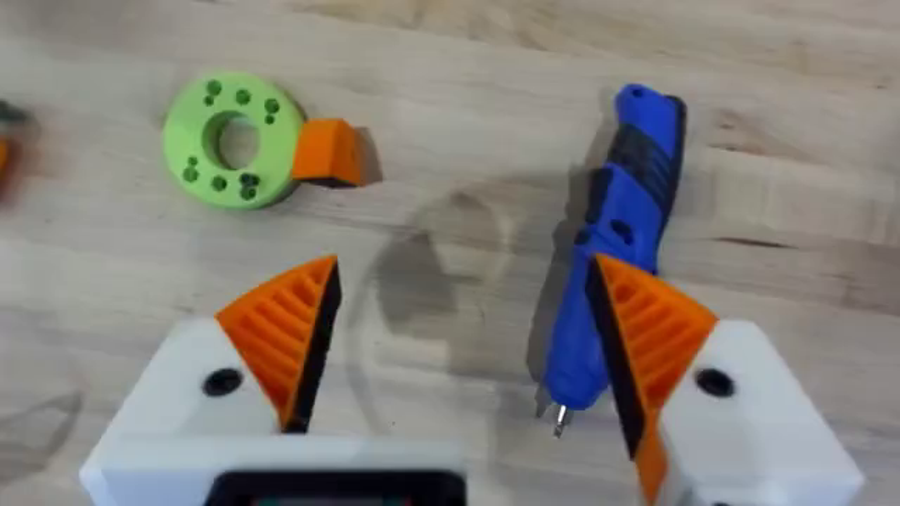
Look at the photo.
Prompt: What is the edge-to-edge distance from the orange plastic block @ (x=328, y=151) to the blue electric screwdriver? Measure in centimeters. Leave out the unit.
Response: 13.6

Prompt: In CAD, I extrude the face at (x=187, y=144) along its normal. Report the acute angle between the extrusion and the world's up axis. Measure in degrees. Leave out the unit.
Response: 4

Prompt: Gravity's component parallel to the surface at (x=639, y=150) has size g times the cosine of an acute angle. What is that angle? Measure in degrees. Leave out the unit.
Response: 71

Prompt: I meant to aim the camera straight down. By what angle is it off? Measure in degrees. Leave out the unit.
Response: 4

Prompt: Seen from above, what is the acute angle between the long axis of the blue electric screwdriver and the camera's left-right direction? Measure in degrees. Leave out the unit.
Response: 76

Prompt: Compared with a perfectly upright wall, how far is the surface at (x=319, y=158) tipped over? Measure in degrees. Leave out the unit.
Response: 60

